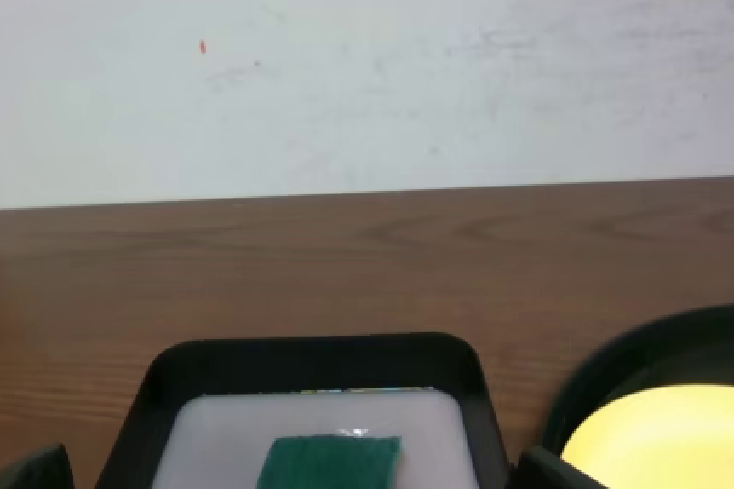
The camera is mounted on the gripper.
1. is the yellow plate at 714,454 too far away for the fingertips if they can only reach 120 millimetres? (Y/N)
Y
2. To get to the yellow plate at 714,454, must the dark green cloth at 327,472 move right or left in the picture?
right
